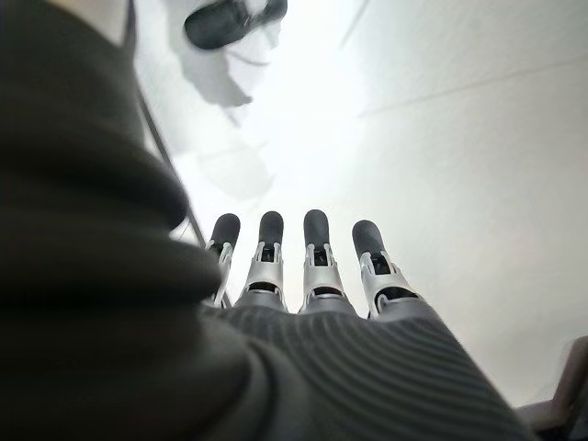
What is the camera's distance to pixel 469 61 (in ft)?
1.557

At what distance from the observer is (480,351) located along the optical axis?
79.0 cm

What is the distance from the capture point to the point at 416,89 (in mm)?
500

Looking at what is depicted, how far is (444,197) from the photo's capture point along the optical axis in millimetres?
588

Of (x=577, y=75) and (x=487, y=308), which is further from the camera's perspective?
(x=487, y=308)

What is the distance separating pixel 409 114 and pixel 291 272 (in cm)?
43.3

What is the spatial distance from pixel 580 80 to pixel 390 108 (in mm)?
340

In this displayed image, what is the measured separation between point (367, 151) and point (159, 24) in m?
0.446

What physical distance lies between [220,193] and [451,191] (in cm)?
49.9

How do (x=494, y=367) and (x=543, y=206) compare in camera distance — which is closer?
(x=543, y=206)

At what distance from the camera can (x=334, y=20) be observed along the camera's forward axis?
464 mm

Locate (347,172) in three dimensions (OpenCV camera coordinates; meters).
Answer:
(0.162, -0.108, 0.579)

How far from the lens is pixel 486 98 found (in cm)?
49.8

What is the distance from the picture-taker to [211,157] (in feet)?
1.882

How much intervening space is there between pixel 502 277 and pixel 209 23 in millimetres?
839

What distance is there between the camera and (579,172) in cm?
54.1

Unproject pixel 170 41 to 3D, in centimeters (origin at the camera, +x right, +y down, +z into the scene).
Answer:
(-17.8, -32.1, 48.2)

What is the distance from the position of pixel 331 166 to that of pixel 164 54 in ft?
1.237

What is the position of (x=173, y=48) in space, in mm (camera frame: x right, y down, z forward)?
(-175, -312, 486)

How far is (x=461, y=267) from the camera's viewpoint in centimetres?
66.6
